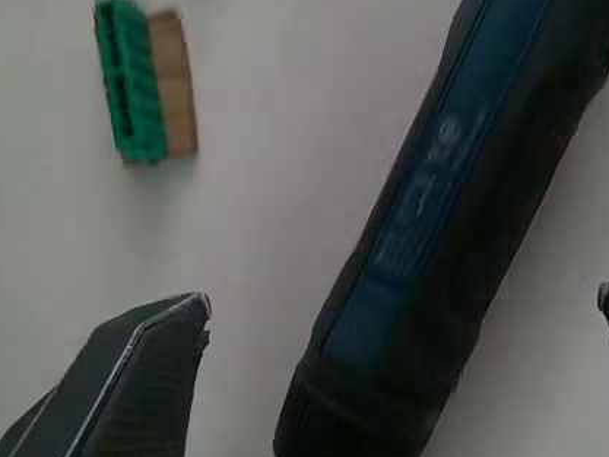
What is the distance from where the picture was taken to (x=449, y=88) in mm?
129

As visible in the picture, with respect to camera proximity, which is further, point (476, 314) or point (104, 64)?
point (104, 64)

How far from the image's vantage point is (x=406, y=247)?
12.9cm

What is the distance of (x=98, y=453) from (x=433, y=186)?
0.090m

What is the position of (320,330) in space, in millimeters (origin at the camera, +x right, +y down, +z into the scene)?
(4, 25, 136)

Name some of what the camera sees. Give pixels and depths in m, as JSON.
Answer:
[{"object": "electric screwdriver", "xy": [478, 203], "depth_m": 0.127}]

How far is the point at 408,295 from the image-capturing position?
129mm

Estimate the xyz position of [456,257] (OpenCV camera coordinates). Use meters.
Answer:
(0.035, 0.007, 0.129)

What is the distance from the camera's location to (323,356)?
13.4 cm

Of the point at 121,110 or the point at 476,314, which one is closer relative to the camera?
the point at 476,314

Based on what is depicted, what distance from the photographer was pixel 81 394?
0.220 ft

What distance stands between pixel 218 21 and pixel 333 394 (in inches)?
4.86

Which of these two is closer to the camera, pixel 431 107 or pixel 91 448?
pixel 91 448

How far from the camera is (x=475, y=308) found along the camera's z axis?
132 millimetres

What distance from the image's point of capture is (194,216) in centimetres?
18.9

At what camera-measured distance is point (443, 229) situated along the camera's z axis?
0.128 metres

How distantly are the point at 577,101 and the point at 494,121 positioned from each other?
0.021 m

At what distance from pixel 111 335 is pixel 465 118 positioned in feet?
0.288
